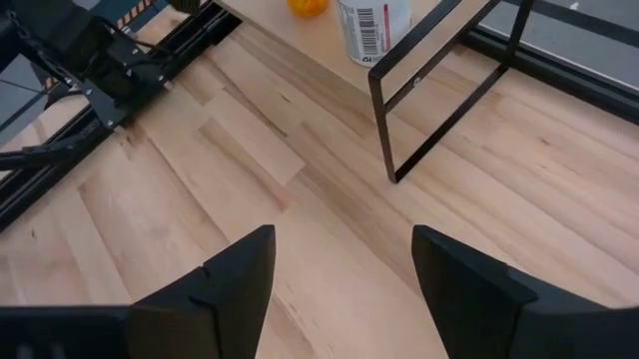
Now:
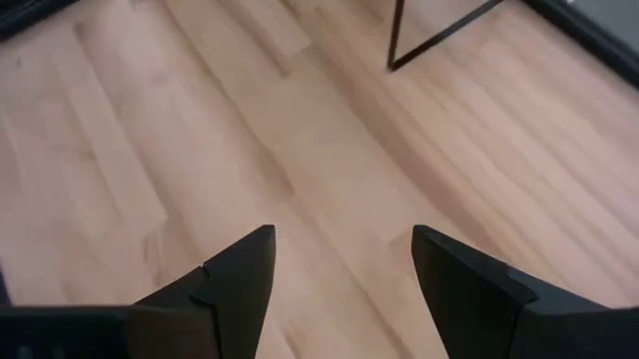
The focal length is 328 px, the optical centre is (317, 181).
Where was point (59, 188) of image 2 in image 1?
out of view
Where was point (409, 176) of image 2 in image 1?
hidden
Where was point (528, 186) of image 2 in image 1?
hidden
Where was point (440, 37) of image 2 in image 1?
[441, 132]
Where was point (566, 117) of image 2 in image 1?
[619, 204]
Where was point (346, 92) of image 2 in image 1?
[351, 216]
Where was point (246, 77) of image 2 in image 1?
[243, 215]
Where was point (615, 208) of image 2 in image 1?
out of view
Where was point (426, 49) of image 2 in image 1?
[429, 149]
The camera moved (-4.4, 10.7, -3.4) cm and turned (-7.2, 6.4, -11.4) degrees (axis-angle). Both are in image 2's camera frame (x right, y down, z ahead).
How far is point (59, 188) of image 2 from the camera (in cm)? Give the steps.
In image 1: out of view, so can't triangulate
Depth: about 40.5 cm
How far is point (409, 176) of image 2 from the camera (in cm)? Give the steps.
In image 1: hidden, so can't triangulate
Depth: about 36.7 cm
